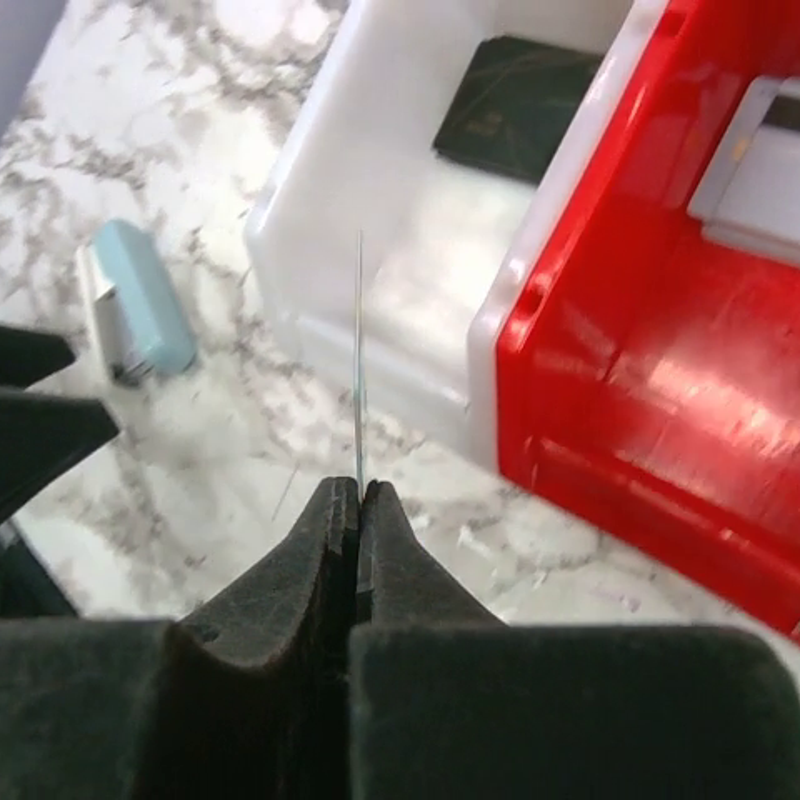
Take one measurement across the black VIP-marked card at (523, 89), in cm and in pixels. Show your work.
Physical span ≈ 5.7 cm
Opposite edges: (485, 171), (544, 44)
Apparent span = √((544 − 485)² + (171 − 44)²) = 140 px
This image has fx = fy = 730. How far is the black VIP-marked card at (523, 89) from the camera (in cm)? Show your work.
Depth = focal length × physical span / apparent span = 730 × 5.7 / 140 = 29.7 cm
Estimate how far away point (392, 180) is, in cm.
32.1
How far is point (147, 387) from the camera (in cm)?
41.4
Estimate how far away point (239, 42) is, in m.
0.423
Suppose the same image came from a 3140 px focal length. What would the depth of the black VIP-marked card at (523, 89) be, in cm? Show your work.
Depth = focal length × physical span / apparent span = 3140 × 5.7 / 140 = 127.8 cm
